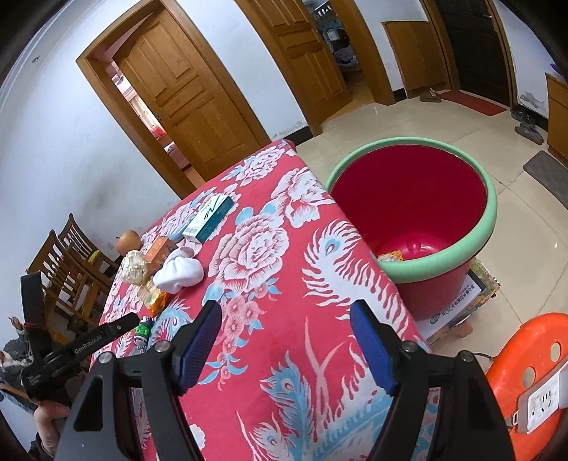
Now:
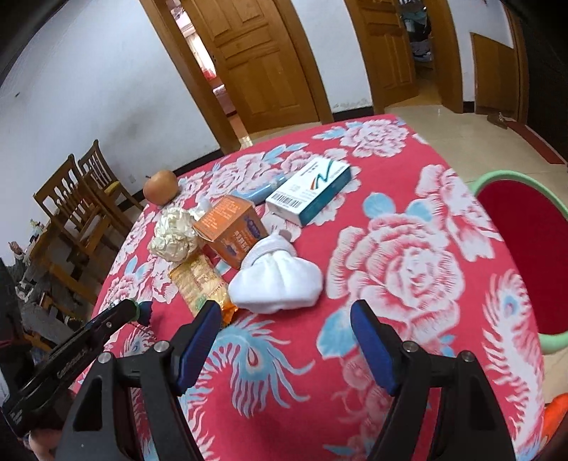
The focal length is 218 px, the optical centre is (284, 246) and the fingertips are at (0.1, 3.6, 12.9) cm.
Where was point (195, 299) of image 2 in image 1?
[146, 298]
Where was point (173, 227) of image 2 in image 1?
[132, 261]
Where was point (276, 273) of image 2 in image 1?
[173, 267]
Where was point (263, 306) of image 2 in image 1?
[170, 286]
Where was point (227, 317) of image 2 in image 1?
[162, 303]
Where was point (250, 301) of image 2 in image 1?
[161, 284]
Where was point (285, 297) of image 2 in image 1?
[176, 278]
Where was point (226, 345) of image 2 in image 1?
[164, 320]
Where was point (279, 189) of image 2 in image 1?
[189, 225]
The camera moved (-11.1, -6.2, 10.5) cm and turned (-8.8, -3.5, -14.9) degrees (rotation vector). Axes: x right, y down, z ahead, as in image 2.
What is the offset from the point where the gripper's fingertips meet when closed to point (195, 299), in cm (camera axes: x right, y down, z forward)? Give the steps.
Same point in image 1: (146, 298)
Lens distortion: significant, but it mostly cancels in the depth
With the camera's turn undone = (146, 298) rotated by (8.8, 3.5, 14.9) degrees = (161, 229)
Shift in y = 229 - 299 = -70 px
Pixels from centre = 229 - 246 = -17 px
Depth = (focal length * move down - pixels from centre * move ahead) / shift = (218 * (-6.2) - (-17) * 10.5) / (-70) = (-1351.6 - (-178.5)) / (-70) = -1173.1 / (-70) = 16.8 cm
Right of the camera ≈ -7.5 cm
Down from the camera ≈ 4.4 cm
Offset = (right, down, depth) - fingertips = (-7.5, 4.4, 16.8) - (0.1, 3.6, 12.9) = (-7.6, 0.8, 3.9) cm
Between the fingers? no
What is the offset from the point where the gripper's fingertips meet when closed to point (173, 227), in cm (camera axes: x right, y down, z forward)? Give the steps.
Same point in image 1: (132, 261)
Lens distortion: too large to triangulate
Estimated depth ≈ 18.7 cm
Right of the camera ≈ -10.5 cm
Down from the camera ≈ -1.8 cm
Offset = (right, down, depth) - fingertips = (-10.5, -1.8, 18.7) - (0.1, 3.6, 12.9) = (-10.6, -5.4, 5.8) cm
Between the fingers? no
